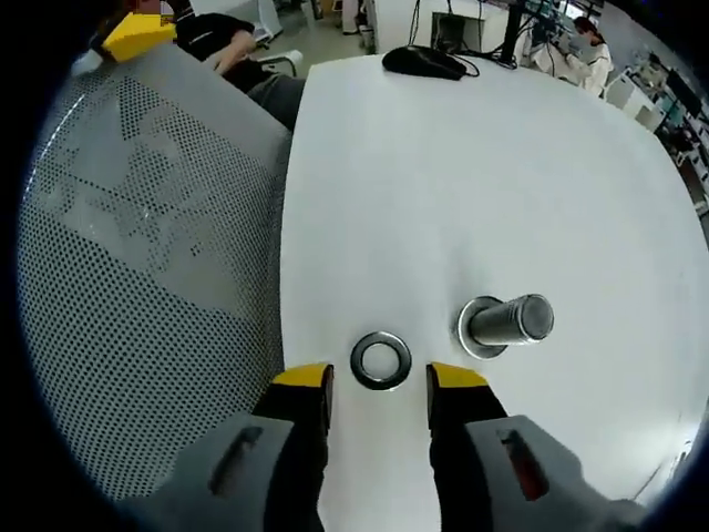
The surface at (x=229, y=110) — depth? about 0.145 m
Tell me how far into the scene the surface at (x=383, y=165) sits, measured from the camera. about 0.178 m
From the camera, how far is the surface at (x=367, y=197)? about 0.168 m
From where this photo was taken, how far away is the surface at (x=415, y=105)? about 0.205 m
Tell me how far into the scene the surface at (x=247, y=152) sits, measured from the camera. about 0.170 m
